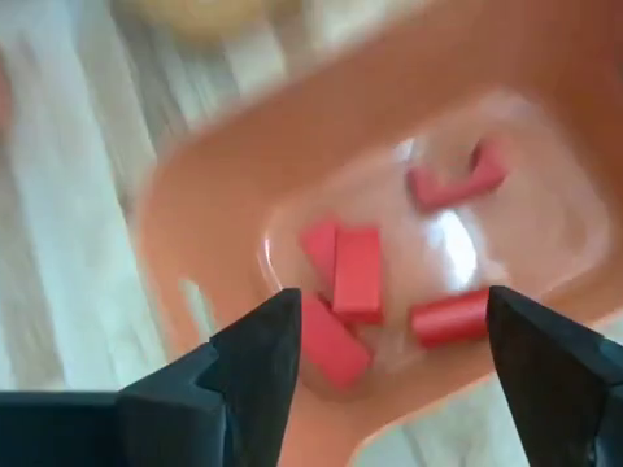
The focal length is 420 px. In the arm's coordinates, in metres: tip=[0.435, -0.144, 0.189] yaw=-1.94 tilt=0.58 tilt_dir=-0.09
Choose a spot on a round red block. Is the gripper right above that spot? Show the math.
Round red block: pixel (445, 319)
Going straight down, the gripper lands at: (409, 315)
Offset right in the picture: about 0.021 m
Offset up in the picture: about -0.002 m
Picture right, in the arm's axes = (cos(yaw), sin(yaw)) = (cos(-1.94), sin(-1.94)) = (-0.361, -0.933)
Picture up, in the arm's axes = (-sin(yaw), cos(yaw)) = (0.933, -0.361)
Move = offset right * picture right + offset up * picture up = 0.021 * (-0.361, -0.933) + (-0.002) * (0.933, -0.361) = (-0.009, -0.019) m
Goal = tip + move = (0.435, -0.144) + (-0.009, -0.019) = (0.426, -0.163) m
Distance to move = sqrt((-0.009)^2 + (-0.019)^2) = 0.021 m
Lined up (within 0.02 m)? 0.021 >= 0.02, so no
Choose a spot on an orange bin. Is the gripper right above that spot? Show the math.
Orange bin: pixel (617, 225)
Going straight down, the gripper lands at: (409, 315)
Offset right in the picture: about 0.132 m
Offset up in the picture: about 0.057 m
Picture right, in the arm's axes = (cos(yaw), sin(yaw)) = (cos(-1.94), sin(-1.94)) = (-0.361, -0.933)
Picture up, in the arm's axes = (-sin(yaw), cos(yaw)) = (0.933, -0.361)
Move = offset right * picture right + offset up * picture up = 0.132 * (-0.361, -0.933) + 0.057 * (0.933, -0.361) = (0.006, -0.144) m
Goal = tip + move = (0.435, -0.144) + (0.006, -0.144) = (0.441, -0.288) m
Distance to move = sqrt(0.006^2 + (-0.144)^2) = 0.144 m
Lined up (within 0.02 m)? 0.144 >= 0.02, so no
